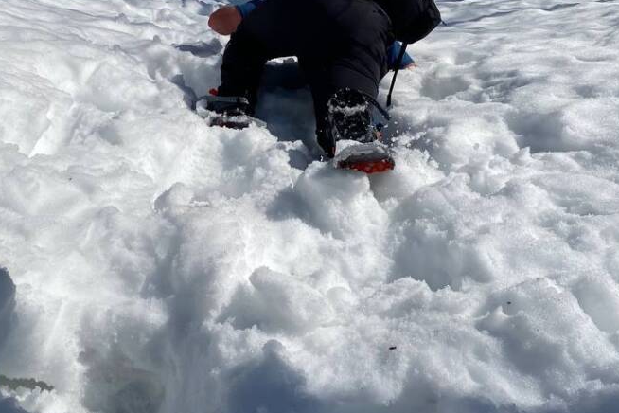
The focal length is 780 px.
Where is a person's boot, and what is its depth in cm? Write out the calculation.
Pixel: (357, 133)
Endpoints: (340, 90), (372, 171)
Span in the image = sqrt((372 - 340)^2 + (171 - 90)^2) = 87 px
Real span ≈ 23.7 cm
Depth = focal length * real span / span in the image = 780 * 23.7 / 87 = 212.5 cm
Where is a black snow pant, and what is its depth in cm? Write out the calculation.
Pixel: (315, 43)
Endpoints: (224, 54), (390, 31)
Span in the image = sqrt((390 - 224)^2 + (54 - 31)^2) = 168 px
Real span ≈ 50.7 cm
Depth = focal length * real span / span in the image = 780 * 50.7 / 168 = 235.4 cm
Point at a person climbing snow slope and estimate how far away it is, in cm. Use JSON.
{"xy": [332, 37], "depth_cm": 230.6}
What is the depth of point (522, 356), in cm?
139.6
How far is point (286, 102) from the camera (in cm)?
253.5
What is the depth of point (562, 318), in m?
1.440
